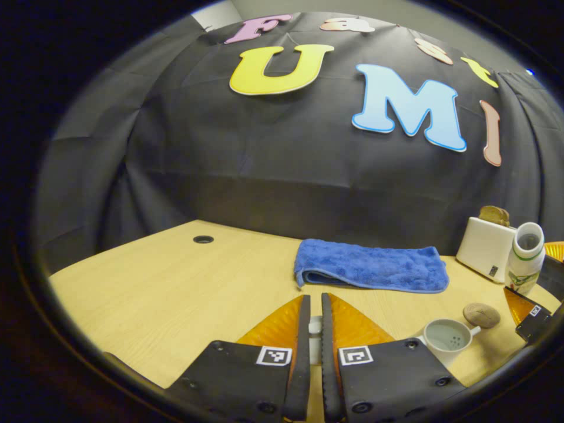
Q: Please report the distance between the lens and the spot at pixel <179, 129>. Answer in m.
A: 0.610 meters.
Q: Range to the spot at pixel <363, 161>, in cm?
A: 50.7 centimeters.
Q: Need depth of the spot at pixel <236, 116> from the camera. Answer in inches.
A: 22.1 inches.
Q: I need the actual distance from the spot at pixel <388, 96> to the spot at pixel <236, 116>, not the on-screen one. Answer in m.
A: 0.513 meters.
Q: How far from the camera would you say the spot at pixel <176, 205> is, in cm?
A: 70.7 centimeters.
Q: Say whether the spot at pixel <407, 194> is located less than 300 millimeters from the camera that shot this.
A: No.
